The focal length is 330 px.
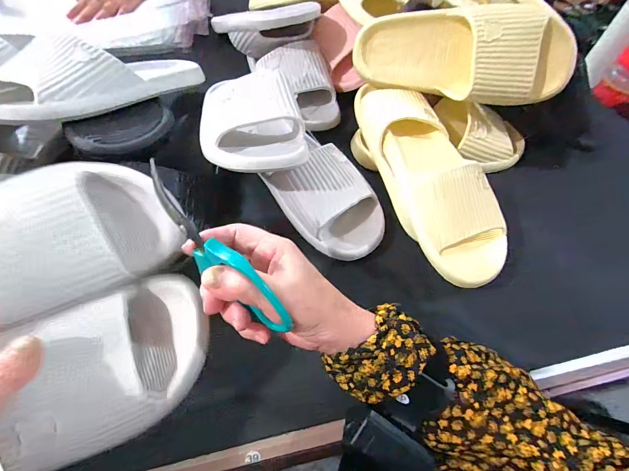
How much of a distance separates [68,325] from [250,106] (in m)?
0.257

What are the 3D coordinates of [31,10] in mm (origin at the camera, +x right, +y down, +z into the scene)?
(-542, -432, 614)

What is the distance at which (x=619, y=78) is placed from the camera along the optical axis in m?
0.673

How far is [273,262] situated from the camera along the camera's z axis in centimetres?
24.4

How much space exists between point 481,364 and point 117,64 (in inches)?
19.26

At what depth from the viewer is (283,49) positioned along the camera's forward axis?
1.642 feet

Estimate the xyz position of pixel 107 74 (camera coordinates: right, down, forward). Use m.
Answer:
(-0.236, -0.185, 0.368)

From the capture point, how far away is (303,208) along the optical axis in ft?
1.179

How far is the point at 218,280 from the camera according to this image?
21.5cm

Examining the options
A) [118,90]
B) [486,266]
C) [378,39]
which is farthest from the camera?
[378,39]

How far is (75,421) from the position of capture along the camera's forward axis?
0.214 meters

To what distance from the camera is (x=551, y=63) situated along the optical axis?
1.274ft

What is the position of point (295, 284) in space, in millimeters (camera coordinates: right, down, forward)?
(-13, 33, 225)

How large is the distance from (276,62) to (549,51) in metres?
0.358

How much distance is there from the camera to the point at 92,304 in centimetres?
23.2

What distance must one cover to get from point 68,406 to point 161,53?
567 mm

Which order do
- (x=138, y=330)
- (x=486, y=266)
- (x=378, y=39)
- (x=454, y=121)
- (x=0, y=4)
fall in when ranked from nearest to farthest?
1. (x=138, y=330)
2. (x=486, y=266)
3. (x=378, y=39)
4. (x=454, y=121)
5. (x=0, y=4)

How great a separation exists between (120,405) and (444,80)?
1.604 ft

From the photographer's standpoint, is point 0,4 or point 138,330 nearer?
point 138,330

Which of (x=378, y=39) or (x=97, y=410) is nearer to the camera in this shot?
(x=97, y=410)

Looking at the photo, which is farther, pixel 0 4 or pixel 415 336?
pixel 0 4

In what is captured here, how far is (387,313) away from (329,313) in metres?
0.051

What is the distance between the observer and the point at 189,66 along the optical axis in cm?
48.6
